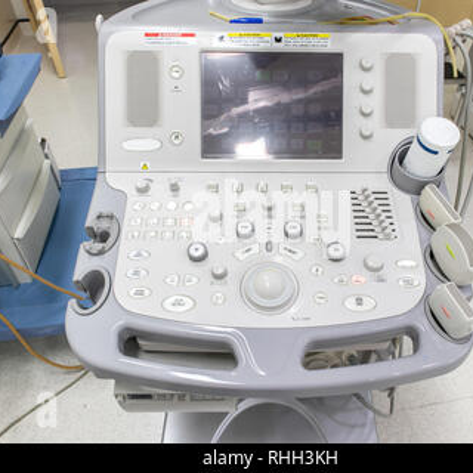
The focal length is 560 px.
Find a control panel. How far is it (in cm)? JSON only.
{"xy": [268, 249], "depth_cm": 79.6}
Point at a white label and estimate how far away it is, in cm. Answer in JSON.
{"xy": [170, 37], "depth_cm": 86.4}
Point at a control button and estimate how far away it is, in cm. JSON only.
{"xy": [269, 287], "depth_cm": 74.4}
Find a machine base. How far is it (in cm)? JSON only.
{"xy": [278, 424], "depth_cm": 110.3}
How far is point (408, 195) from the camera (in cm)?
85.7
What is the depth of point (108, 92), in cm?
86.4
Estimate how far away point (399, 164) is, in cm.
87.9
